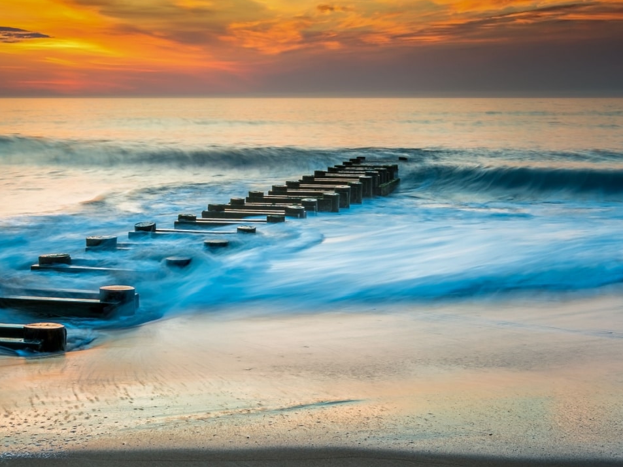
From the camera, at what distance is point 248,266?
8.82m

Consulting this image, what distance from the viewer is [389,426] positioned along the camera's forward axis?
377 cm

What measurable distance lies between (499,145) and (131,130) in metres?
30.1

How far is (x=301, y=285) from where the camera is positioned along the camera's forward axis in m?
8.08

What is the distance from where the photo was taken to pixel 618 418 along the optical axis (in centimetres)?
391

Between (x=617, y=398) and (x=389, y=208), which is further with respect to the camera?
(x=389, y=208)

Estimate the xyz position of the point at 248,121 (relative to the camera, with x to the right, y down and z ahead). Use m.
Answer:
(-6.08, -10.89, 75.06)

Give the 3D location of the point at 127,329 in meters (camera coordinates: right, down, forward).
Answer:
(-1.51, 0.79, 6.31)

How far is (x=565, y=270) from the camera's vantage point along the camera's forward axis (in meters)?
8.61

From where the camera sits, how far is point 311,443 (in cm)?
353

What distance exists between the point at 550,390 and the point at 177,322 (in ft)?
10.8

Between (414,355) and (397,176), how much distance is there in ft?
62.5

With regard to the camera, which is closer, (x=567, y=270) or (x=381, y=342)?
(x=381, y=342)

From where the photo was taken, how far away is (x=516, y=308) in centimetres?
701

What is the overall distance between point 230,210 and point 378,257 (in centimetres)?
419

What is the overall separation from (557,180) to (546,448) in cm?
2162

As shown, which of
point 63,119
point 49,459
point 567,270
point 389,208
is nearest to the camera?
point 49,459

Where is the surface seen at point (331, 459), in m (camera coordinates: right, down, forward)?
(0.08, 0.96, 3.37)

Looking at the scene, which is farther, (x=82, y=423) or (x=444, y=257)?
(x=444, y=257)

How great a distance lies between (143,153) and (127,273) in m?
30.5

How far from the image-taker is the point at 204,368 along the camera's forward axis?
5.03 m

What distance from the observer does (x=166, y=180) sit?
1032 inches

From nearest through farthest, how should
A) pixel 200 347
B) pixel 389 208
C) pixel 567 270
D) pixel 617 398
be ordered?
pixel 617 398 < pixel 200 347 < pixel 567 270 < pixel 389 208
